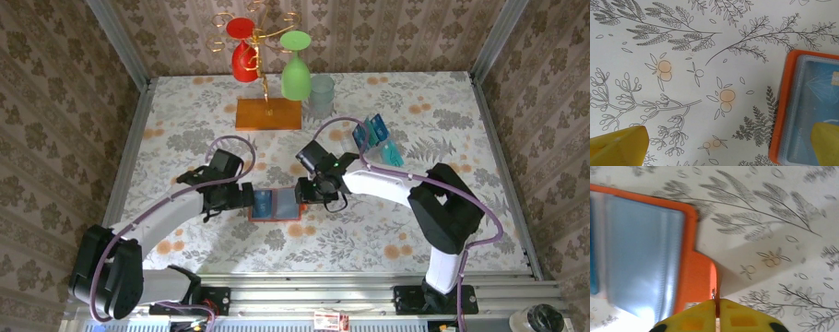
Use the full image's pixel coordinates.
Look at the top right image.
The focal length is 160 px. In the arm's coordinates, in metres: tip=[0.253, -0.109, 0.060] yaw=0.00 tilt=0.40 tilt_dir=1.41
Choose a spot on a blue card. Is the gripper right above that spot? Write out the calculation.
Blue card: at (827, 106)
Where the gripper would land: (724, 109)
Gap right in the picture: about 0.083 m
Gap up in the picture: about 0.003 m
Picture right, in the arm's axes = (cos(yaw), sin(yaw)) = (cos(0.00), sin(0.00)) = (1.000, 0.000)
Picture up, in the arm's axes = (-sin(yaw), cos(yaw)) = (0.000, 1.000)
Move = gap right * picture right + gap up * picture up = 0.083 * (1.000, 0.000) + 0.003 * (0.000, 1.000) = (0.083, 0.003) m
New position = tip + move = (0.253, -0.109) + (0.083, 0.003) = (0.336, -0.106) m
Length of the move = sqrt(0.083^2 + 0.003^2) = 0.083 m
Lined up (within 0.02 m)? 0.083 >= 0.02, so no
